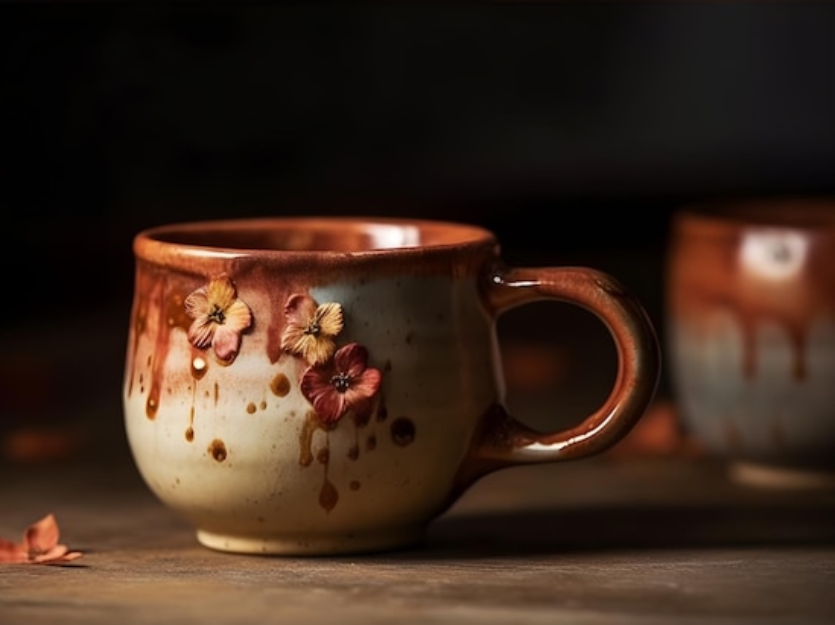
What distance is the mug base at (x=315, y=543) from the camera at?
70.1 cm

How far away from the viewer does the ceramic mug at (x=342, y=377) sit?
68.2 cm

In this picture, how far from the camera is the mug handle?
69.9 cm

